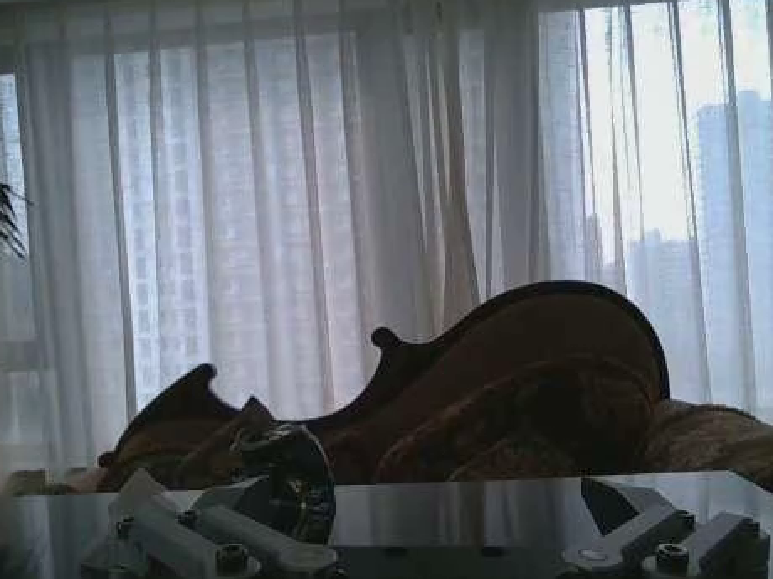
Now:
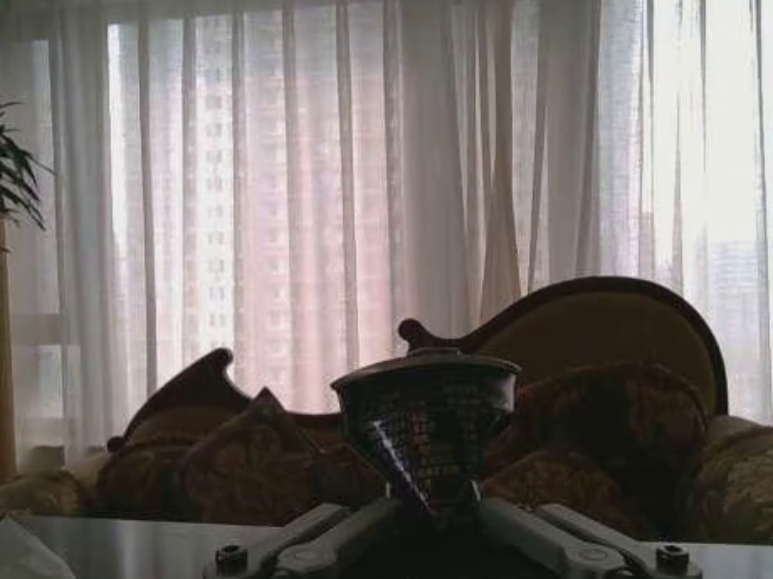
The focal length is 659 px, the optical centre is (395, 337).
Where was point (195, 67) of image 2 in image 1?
[162, 98]
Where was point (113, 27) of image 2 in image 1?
[79, 61]
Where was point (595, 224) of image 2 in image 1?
[544, 233]
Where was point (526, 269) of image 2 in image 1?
[484, 275]
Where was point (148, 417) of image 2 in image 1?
[138, 431]
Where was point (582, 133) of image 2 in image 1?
[528, 150]
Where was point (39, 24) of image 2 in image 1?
[4, 59]
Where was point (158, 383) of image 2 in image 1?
[139, 401]
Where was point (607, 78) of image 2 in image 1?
[548, 99]
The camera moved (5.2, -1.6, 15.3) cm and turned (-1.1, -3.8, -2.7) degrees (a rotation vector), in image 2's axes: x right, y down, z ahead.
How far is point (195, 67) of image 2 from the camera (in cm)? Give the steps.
Same point in image 1: (162, 98)
Lens distortion: small
Corrected for the turn = (162, 98) rotated by (1.1, 3.8, 2.7) degrees = (220, 79)
Parallax in x = 220 - 195 = 25 px
Pixels from centre = 220 - 395 = -175 px
Depth = (focal length × move right - pixels from centre × move ahead) / parallax = (659 × 5.2 - (-175) × 15.3) / 25 = (3426.8 - (-2677.5)) / 25 = 6104.3 / 25 = 244.2 cm
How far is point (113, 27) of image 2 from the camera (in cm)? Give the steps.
Same point in image 1: (79, 61)
Lens distortion: small
Corrected for the turn = (79, 61) rotated by (1.1, 3.8, 2.7) degrees = (142, 41)
Parallax in x = 142 - 113 = 29 px
Pixels from centre = 142 - 395 = -253 px
Depth = (focal length × move right - pixels from centre × move ahead) / parallax = (659 × 5.2 - (-253) × 15.3) / 29 = (3426.8 - (-3870.9)) / 29 = 7297.7 / 29 = 251.6 cm
